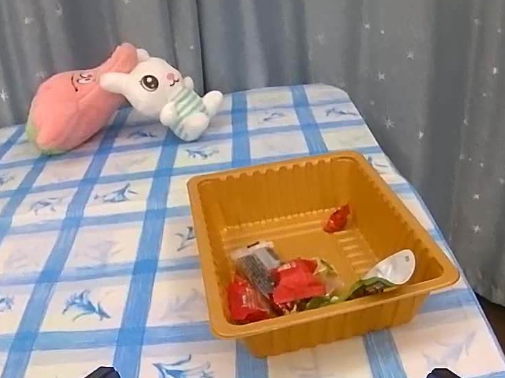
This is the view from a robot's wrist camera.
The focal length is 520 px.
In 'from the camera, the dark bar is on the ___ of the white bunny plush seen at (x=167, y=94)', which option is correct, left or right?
right
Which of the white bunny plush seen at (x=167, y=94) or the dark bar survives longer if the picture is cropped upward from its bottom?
the white bunny plush
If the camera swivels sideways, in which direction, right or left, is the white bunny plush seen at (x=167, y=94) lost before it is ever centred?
right
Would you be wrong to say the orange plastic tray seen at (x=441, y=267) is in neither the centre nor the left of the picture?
no
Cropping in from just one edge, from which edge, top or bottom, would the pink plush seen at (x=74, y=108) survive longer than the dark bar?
bottom
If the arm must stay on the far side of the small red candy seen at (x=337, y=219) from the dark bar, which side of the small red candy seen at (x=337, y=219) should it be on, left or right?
right
